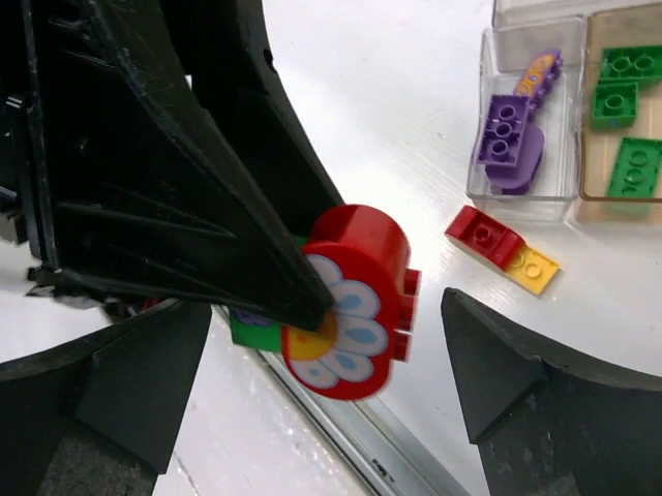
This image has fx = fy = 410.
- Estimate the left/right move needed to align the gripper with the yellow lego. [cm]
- It's 16.8 centimeters right.
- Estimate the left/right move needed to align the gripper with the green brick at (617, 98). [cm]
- It's 23.8 centimeters right.
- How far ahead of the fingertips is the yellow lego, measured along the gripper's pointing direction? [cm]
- Something like 12.7 centimeters.
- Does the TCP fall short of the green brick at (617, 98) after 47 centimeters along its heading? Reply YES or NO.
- NO
